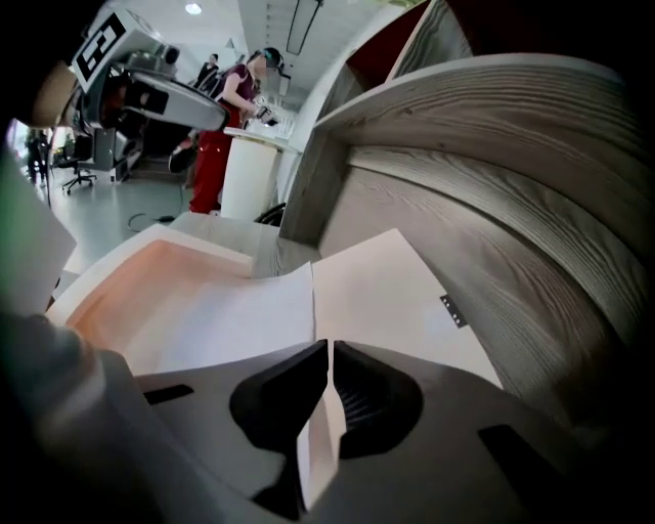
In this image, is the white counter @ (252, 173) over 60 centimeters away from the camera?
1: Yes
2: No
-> 1
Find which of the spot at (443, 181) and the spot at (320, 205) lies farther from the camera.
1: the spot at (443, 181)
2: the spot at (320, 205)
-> 2
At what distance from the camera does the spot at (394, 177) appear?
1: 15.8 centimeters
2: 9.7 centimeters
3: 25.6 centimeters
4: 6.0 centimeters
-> 3
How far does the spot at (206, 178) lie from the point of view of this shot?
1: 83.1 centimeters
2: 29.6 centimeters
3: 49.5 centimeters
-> 1
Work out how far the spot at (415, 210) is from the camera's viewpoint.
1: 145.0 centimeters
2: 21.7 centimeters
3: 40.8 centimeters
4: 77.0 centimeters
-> 2
